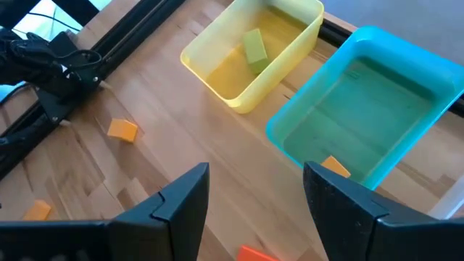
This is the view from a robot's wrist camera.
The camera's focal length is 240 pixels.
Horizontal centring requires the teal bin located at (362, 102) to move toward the left.
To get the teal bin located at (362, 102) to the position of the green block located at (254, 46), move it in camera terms 0.149m left, 0.097m up and 0.053m forward.
